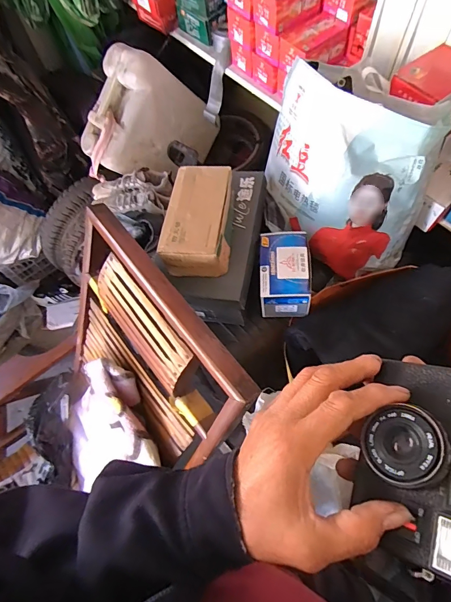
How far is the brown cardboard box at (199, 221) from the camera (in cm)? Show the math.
Edge pixels: (196, 166), (193, 276)
True size ≈ 20.2 cm
Size in pixels = sqrt((196 - 193)^2 + (276 - 166)^2) = 110 px
Focal length ≈ 360 px
Distance = focal length * true size / size in pixels = 360 * 20.2 / 110 = 66.1 cm
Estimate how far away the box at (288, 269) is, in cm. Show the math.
Edge pixels: (285, 232), (285, 318)
True size ≈ 16.5 cm
Size in pixels = 318 - 232 = 86 px
Distance = focal length * true size / size in pixels = 360 * 16.5 / 86 = 69.1 cm
